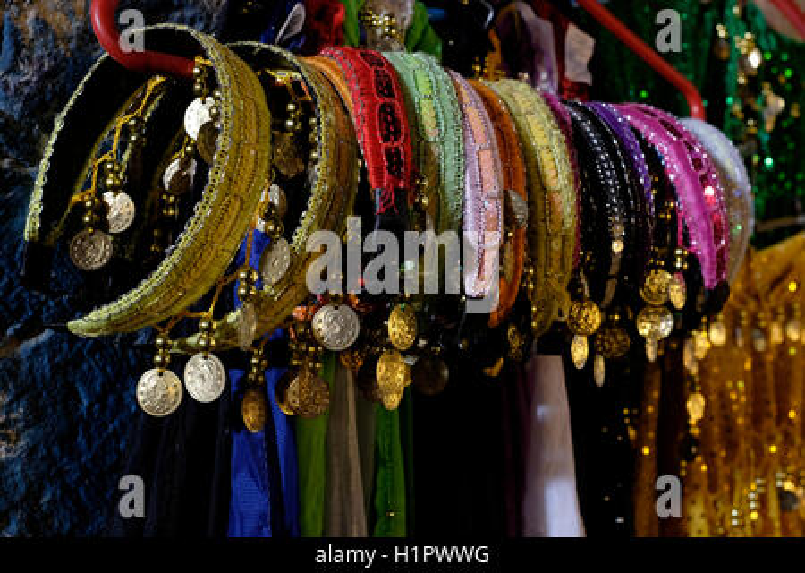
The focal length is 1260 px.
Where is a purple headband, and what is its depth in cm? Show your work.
Pixel: (689, 187)
Edges: (653, 108), (725, 278)
Apparent size = sqrt((725 - 653)**2 + (278 - 108)**2) = 185 px
Physical size ~ 10.2 cm
Depth = focal length * physical size / apparent size = 1260 * 10.2 / 185 = 69.5 cm
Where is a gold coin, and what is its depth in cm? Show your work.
Pixel: (308, 394)
Edges: (303, 369), (313, 416)
Apparent size = sqrt((313 - 303)**2 + (416 - 369)**2) = 48 px
Physical size ~ 2.4 cm
Depth = focal length * physical size / apparent size = 1260 * 2.4 / 48 = 63.0 cm
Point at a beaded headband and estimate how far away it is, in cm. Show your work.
Pixel: (215, 197)
Edges: (133, 330), (219, 43)
Apparent size = sqrt((219 - 133)**2 + (330 - 43)**2) = 300 px
Physical size ~ 13.2 cm
Depth = focal length * physical size / apparent size = 1260 * 13.2 / 300 = 55.4 cm
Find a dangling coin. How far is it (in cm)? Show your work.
Pixel: (335, 326)
Edges: (313, 316), (356, 337)
Apparent size = sqrt((356 - 313)**2 + (337 - 316)**2) = 48 px
Physical size ~ 2.3 cm
Depth = focal length * physical size / apparent size = 1260 * 2.3 / 48 = 60.4 cm
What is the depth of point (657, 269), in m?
0.70
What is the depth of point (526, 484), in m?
0.83
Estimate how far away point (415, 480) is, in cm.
81.0
